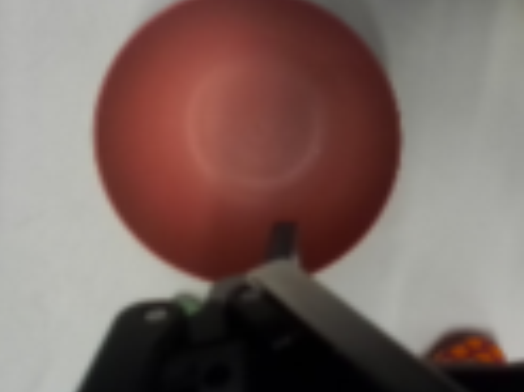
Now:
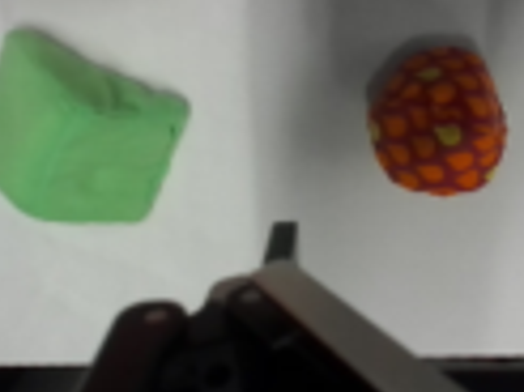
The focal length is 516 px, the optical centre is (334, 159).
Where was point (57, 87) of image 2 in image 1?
hidden
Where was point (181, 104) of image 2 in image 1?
hidden
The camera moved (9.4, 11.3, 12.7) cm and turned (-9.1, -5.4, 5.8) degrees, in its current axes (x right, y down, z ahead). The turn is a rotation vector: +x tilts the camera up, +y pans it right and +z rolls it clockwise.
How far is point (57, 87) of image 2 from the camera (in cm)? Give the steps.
Match in image 1: hidden, so can't triangulate
Estimated depth ≈ 24.0 cm
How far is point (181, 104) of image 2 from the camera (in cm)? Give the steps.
Match in image 1: hidden, so can't triangulate
Estimated depth ≈ 27.8 cm
